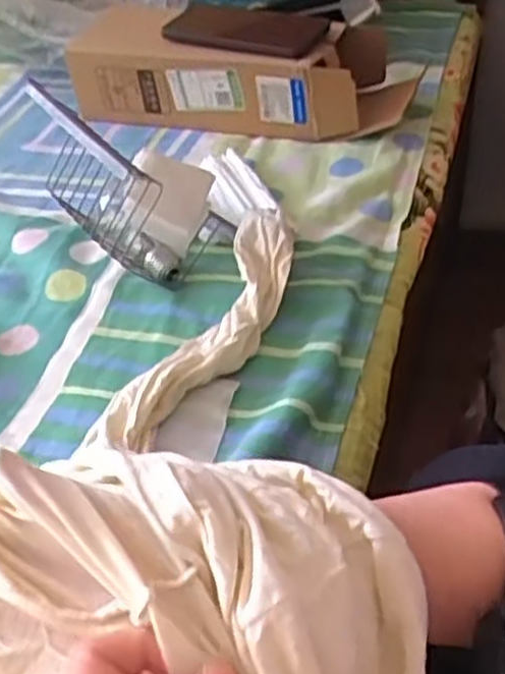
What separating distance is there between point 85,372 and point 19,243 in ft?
0.630

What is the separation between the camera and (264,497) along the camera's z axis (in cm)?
31.8

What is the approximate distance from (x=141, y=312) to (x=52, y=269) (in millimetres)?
97

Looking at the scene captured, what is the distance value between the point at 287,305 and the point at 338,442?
0.453 ft

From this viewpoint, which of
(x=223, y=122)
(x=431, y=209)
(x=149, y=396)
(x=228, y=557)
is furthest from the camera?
(x=223, y=122)

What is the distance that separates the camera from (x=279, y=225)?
643mm

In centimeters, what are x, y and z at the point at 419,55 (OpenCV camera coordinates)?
(19.3, -32.5, 96.0)

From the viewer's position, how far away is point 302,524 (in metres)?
0.308

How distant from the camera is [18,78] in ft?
3.299

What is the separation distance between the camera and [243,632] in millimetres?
276

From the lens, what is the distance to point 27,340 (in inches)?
24.60

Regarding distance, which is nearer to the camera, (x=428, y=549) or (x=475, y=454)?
(x=428, y=549)

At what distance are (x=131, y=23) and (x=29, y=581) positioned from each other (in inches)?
28.63

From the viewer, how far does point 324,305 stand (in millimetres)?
638

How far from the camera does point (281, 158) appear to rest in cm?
83.0

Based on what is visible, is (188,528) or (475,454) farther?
(475,454)

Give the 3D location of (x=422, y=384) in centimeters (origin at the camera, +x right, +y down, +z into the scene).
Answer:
(26.4, 7.4, 128.5)

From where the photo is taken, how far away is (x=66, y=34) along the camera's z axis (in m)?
0.925

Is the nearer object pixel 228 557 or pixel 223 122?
pixel 228 557

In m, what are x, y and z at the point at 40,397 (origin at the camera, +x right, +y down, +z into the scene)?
(-0.153, 0.044, 0.580)

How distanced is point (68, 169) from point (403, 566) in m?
0.606

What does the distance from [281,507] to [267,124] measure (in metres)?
0.611

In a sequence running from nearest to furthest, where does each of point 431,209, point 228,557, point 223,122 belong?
point 228,557, point 431,209, point 223,122
